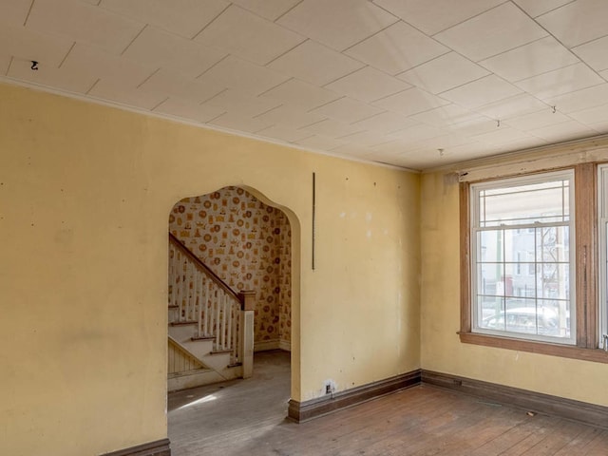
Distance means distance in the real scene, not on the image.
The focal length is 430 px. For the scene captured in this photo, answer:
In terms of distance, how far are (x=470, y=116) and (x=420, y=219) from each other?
238 cm

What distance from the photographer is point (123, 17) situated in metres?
2.03

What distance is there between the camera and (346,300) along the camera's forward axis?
15.8 feet

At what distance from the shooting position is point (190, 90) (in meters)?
2.94

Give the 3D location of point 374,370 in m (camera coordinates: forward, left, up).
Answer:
(5.04, -0.83, -1.66)

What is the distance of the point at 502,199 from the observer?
16.4 ft

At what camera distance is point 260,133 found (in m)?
3.99

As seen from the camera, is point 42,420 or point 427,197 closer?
point 42,420

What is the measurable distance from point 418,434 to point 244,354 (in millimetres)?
2697

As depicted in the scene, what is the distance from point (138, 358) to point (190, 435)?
1.11 m

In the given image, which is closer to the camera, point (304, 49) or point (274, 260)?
point (304, 49)

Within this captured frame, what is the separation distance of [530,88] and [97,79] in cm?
285

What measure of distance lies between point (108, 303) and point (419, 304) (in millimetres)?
3870

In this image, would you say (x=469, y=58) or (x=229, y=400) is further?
(x=229, y=400)

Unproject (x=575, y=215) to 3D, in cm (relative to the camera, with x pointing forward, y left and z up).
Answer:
(435, -273, 13)

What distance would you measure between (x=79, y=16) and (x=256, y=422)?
3696mm

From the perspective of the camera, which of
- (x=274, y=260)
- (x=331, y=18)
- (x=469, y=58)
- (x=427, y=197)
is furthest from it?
(x=274, y=260)

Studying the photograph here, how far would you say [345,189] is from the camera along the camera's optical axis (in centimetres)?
488

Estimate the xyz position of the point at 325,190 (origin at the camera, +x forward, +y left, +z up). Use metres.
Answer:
(4.68, -0.23, 0.41)

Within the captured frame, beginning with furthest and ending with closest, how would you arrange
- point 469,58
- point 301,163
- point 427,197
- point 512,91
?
point 427,197 → point 301,163 → point 512,91 → point 469,58

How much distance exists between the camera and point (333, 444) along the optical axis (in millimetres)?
3730

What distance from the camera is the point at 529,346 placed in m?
4.59

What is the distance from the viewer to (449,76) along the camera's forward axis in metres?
2.69
